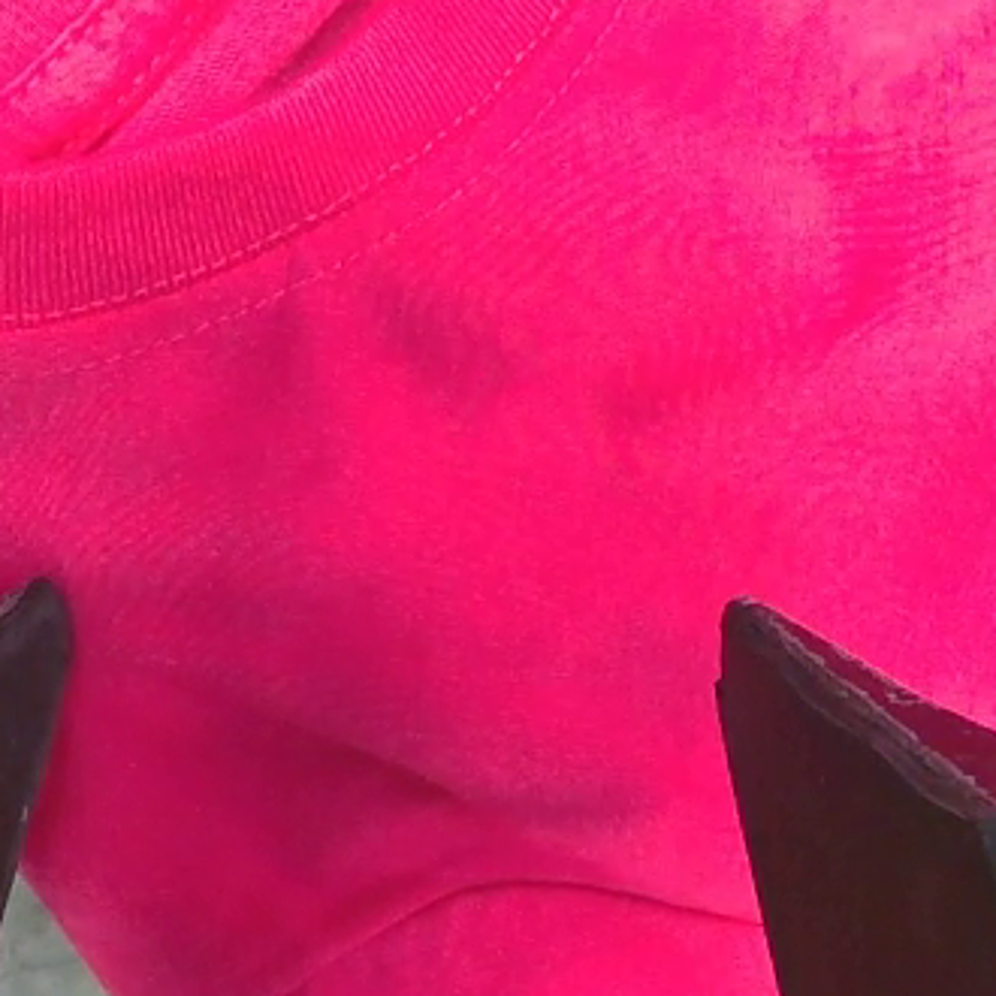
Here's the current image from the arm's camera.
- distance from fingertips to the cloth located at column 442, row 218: 51 mm
